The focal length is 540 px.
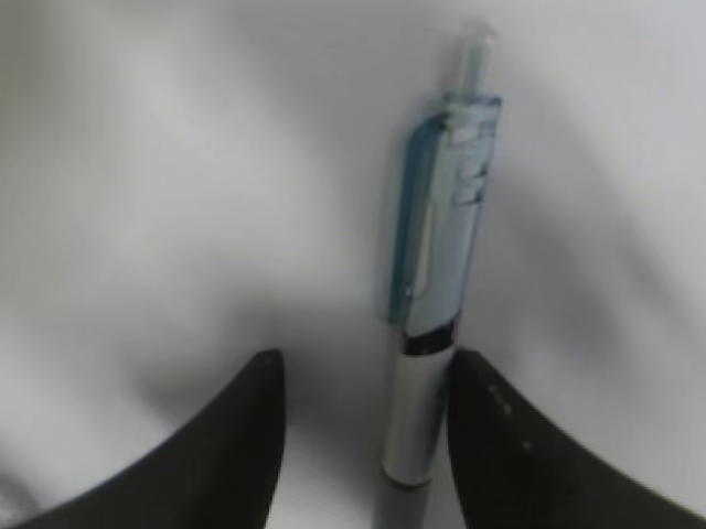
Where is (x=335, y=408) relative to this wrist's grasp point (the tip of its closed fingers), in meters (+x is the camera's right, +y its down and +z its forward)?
(-0.007, 0.002, 0.004)

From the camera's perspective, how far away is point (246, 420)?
88mm

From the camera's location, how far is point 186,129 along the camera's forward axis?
0.102m

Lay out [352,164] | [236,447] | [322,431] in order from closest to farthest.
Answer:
[236,447] < [352,164] < [322,431]

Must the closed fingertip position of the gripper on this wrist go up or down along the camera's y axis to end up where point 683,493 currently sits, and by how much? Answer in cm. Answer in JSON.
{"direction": "down", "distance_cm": 2.8}

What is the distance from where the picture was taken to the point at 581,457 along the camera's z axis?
0.254 ft

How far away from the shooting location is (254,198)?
0.350 feet

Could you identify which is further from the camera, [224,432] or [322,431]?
[322,431]

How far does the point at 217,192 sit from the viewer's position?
0.347 feet

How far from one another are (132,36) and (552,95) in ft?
0.252

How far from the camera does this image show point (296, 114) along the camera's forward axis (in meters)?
0.102

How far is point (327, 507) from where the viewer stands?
13.4cm

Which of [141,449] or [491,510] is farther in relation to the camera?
[141,449]

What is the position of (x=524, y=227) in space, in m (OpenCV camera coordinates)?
(0.035, -0.003, 0.112)

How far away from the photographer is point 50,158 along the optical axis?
0.334ft

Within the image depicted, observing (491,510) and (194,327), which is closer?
(491,510)

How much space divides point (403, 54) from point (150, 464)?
78 mm

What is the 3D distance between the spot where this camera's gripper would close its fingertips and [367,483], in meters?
0.025

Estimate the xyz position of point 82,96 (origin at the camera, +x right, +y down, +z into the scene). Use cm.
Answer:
(-4.9, -2.7, 9.9)

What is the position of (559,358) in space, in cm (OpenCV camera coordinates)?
(4.7, 2.6, 12.3)

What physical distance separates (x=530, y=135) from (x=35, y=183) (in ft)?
0.310

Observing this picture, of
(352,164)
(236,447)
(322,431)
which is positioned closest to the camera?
(236,447)

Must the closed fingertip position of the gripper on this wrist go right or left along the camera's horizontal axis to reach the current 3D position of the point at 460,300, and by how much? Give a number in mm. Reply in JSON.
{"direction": "right", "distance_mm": 19}

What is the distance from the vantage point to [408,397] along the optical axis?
0.116m

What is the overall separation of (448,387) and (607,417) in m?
0.043

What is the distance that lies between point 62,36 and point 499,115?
80mm

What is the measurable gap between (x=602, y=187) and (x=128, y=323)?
101 mm
